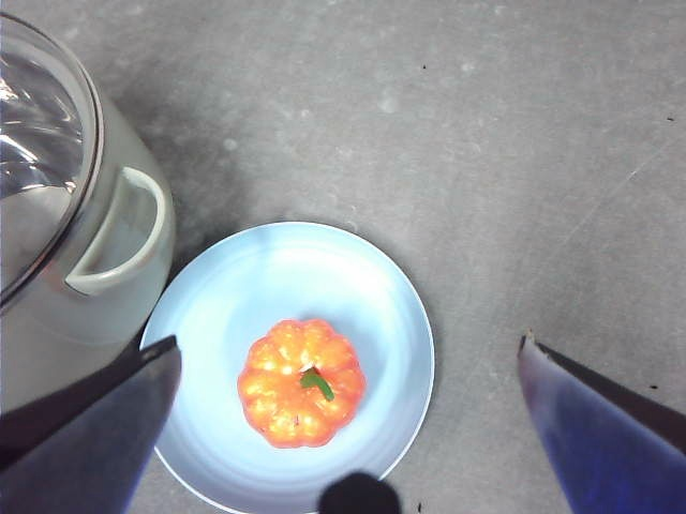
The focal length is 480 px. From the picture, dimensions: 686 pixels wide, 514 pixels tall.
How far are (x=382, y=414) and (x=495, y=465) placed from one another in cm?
8.2

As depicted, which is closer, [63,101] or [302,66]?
[63,101]

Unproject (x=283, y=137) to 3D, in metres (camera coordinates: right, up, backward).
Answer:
(-0.061, 0.105, -0.428)

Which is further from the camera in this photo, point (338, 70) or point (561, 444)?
point (338, 70)

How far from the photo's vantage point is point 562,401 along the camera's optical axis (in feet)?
0.358

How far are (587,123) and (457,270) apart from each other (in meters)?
0.189

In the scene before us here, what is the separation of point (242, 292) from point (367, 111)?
0.200 m

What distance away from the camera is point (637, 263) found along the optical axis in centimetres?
38.2

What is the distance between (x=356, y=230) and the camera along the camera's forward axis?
39.4 centimetres

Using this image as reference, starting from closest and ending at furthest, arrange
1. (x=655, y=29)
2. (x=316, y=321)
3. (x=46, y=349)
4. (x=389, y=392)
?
1. (x=46, y=349)
2. (x=316, y=321)
3. (x=389, y=392)
4. (x=655, y=29)

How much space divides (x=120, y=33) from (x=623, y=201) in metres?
0.489

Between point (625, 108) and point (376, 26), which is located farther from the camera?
point (376, 26)

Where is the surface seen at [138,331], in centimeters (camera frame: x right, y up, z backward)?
(-15.3, -5.5, -34.8)

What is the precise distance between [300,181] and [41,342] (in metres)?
0.225

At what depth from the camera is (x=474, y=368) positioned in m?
0.352

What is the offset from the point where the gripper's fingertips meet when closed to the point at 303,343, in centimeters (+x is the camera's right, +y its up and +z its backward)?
(-3.0, -2.9, -16.5)

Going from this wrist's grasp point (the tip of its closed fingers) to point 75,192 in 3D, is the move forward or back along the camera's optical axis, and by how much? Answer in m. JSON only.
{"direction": "forward", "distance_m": 0.115}

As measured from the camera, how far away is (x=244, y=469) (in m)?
0.323

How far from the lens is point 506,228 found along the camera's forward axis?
15.51 inches

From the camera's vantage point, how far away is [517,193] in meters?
0.406

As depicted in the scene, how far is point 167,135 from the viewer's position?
428 mm

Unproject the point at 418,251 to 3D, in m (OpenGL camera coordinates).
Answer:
(0.054, 0.004, -0.387)

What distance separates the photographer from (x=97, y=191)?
0.836ft

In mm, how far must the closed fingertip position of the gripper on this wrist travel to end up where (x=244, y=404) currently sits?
182

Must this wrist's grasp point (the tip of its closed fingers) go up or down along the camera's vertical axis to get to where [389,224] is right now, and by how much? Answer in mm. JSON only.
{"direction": "up", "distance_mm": 52}

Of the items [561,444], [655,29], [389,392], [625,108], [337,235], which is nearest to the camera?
[561,444]

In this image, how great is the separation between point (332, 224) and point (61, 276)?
0.203 m
